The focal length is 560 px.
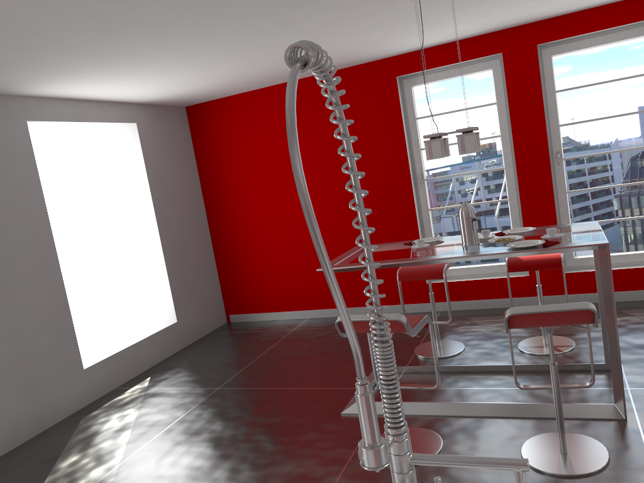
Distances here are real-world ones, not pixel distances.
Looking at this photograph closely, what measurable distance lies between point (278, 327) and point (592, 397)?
3472 mm

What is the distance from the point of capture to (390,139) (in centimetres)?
563

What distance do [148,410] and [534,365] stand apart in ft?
9.60

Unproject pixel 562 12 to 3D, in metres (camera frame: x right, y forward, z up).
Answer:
(2.06, 4.77, 1.96)

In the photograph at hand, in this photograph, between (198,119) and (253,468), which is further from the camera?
(198,119)

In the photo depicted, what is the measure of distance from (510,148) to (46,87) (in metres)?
4.07

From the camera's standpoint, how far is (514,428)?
318 cm

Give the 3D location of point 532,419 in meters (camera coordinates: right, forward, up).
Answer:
(1.23, 3.25, -1.04)

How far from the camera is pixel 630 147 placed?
4.96 meters

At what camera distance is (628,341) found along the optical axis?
13.6ft

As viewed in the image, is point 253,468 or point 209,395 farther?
point 209,395

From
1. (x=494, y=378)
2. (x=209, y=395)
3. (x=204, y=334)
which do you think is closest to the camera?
(x=494, y=378)

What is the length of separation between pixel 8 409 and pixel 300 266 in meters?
3.14

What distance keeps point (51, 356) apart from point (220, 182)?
9.00 feet

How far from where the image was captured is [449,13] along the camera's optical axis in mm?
4118

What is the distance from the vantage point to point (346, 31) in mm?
4147

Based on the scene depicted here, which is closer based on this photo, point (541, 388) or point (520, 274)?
point (541, 388)

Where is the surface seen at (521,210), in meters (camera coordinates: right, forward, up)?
(1.89, 5.28, 0.29)

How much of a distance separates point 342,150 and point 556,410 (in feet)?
12.0

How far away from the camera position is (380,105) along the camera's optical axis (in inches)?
221

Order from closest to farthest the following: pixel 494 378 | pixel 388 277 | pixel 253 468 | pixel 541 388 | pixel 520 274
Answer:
pixel 541 388
pixel 253 468
pixel 494 378
pixel 520 274
pixel 388 277

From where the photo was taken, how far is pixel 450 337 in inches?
193

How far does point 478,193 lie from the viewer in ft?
18.1
